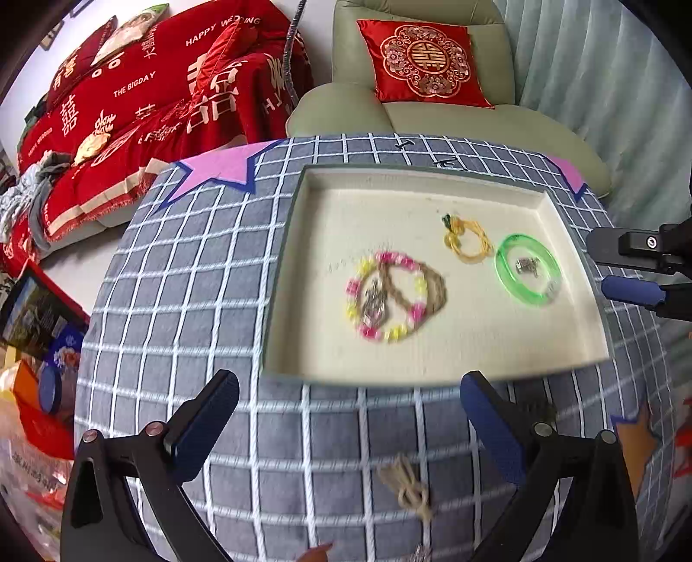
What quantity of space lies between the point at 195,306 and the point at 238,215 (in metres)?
0.113

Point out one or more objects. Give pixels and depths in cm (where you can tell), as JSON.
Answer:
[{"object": "green bangle", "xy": [502, 268]}, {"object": "cream tray", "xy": [433, 367], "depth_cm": 18.4}, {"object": "table", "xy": [182, 302], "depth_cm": 21.6}]

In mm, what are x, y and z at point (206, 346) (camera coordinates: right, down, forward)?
(-118, 42, 196)

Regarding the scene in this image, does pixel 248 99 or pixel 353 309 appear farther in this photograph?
pixel 248 99

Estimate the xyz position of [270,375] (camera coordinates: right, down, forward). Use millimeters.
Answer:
(-49, 49, 154)

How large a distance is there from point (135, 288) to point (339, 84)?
0.759 meters

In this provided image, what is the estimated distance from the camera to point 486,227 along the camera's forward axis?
0.820 feet

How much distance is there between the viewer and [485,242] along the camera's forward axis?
234mm

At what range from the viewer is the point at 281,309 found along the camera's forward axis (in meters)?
0.190

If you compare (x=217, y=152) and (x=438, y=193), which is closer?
(x=438, y=193)

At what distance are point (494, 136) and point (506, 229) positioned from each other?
52.9 cm

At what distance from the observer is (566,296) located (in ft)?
0.688

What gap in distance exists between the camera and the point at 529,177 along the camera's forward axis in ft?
1.014

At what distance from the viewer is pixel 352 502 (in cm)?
14.1

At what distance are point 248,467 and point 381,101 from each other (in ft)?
3.070

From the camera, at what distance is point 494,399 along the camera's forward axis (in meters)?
0.079

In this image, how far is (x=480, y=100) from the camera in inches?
25.90

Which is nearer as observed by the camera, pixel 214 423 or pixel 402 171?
pixel 214 423
